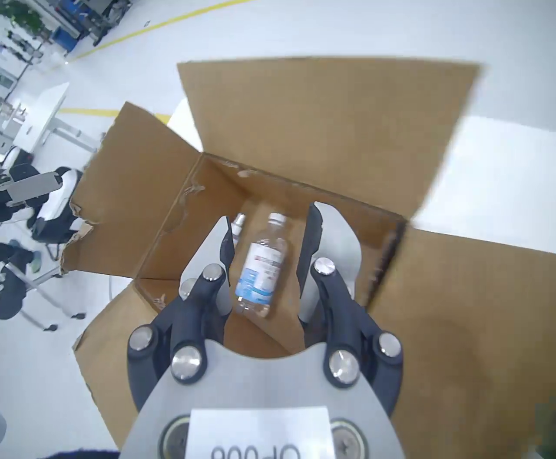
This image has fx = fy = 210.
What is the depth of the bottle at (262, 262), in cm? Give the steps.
Physical size ~ 17.8 cm
Edges: (249, 310), (277, 213)
Apparent size = sqrt((277 - 249)**2 + (310 - 213)**2) = 101 px
Depth = focal length * physical size / apparent size = 210 * 17.8 / 101 = 37.0 cm
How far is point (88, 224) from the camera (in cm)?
25.4
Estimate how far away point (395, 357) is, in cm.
6.3
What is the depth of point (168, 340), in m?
0.071
